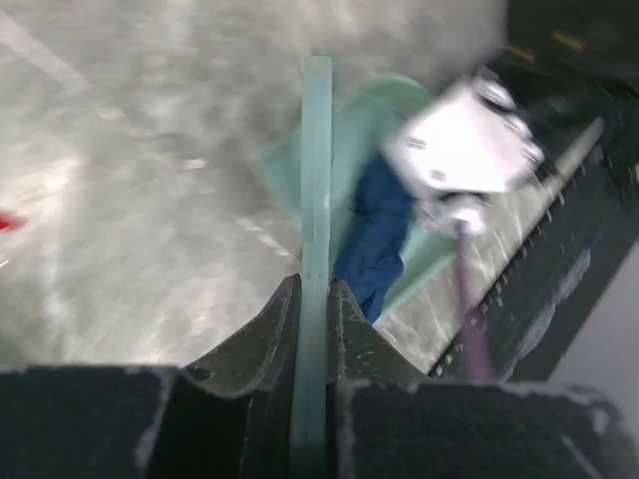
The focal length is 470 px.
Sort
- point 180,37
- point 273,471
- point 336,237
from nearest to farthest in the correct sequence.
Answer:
point 273,471 < point 180,37 < point 336,237

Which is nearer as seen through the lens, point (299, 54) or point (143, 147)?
point (143, 147)

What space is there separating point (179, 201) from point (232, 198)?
0.03 m

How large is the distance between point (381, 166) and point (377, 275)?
78 millimetres

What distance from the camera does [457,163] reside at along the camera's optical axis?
238 mm

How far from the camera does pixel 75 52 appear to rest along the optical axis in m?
0.27

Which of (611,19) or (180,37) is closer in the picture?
(611,19)

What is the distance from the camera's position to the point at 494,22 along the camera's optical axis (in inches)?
14.46

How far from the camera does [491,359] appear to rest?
0.42 metres

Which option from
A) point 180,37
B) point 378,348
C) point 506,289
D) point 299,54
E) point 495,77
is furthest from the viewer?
point 506,289

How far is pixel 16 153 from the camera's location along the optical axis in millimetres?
270

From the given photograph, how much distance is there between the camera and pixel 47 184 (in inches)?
10.96

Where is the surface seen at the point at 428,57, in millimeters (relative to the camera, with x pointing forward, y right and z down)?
(352, 83, -139)

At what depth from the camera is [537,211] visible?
0.41 metres

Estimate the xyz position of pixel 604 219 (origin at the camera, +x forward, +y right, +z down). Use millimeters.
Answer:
(444, 278, -20)

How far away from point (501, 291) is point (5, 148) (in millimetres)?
382

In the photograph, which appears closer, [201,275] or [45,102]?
[45,102]

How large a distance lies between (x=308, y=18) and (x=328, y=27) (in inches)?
0.60

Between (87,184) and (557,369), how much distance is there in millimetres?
440

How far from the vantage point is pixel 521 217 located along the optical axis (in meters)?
0.41

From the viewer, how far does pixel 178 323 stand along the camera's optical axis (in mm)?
318

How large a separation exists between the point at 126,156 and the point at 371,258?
172 millimetres

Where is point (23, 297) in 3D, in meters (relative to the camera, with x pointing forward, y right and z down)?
(0.284, -0.175, 0.034)
